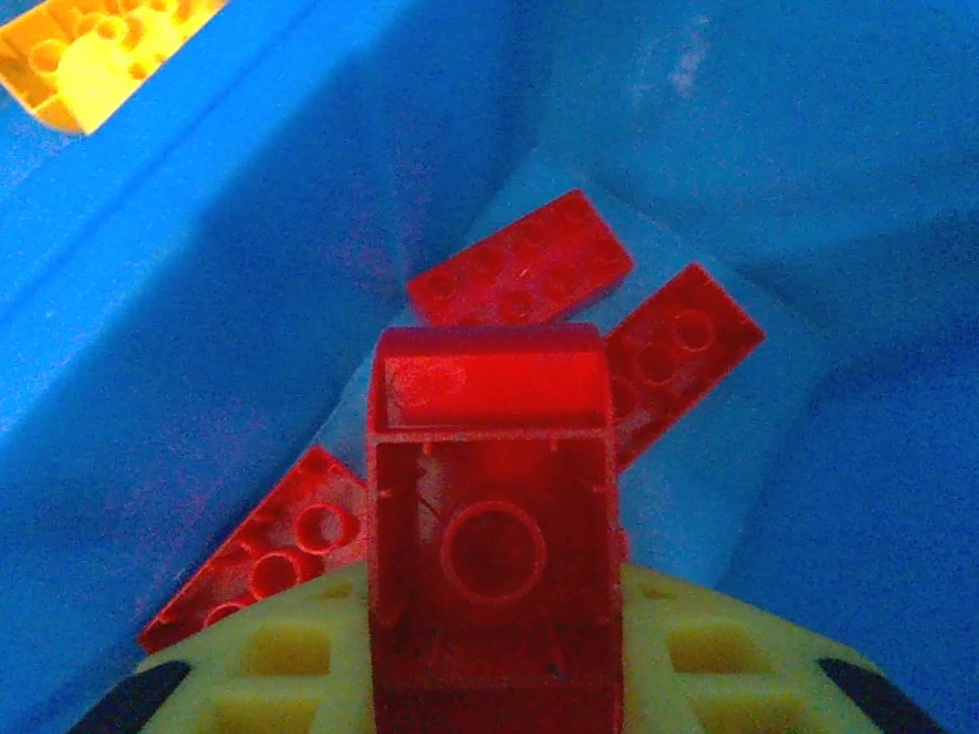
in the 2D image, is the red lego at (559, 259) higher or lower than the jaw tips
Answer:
higher
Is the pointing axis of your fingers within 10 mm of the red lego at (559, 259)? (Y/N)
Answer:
N
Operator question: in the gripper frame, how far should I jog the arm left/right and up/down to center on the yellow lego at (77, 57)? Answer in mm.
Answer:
left: 118 mm and up: 78 mm
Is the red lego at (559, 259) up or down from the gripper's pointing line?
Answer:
up
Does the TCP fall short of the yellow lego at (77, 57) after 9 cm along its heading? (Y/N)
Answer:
Y
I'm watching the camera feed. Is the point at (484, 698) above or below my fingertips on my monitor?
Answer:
below
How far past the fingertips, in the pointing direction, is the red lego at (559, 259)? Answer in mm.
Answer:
110 mm
